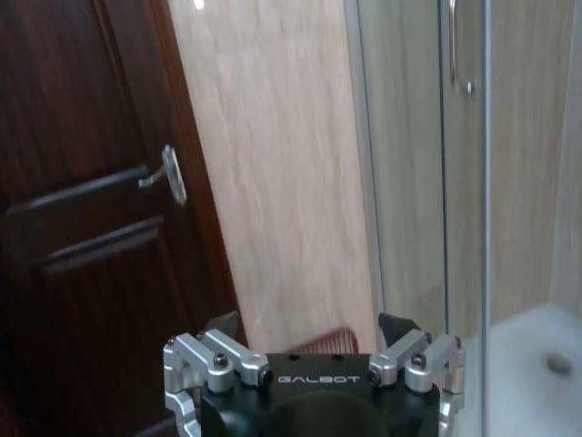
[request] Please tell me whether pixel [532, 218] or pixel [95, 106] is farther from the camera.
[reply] pixel [532, 218]
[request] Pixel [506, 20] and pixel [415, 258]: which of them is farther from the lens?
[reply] pixel [506, 20]
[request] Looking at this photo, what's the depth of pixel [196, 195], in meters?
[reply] 0.924
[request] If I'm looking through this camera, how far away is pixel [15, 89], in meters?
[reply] 0.864
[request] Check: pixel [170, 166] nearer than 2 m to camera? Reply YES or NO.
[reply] YES
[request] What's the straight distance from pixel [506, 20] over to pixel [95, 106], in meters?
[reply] 1.391
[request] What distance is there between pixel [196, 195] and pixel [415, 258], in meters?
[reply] 0.685
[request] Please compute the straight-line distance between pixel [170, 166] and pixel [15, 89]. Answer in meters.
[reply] 0.446
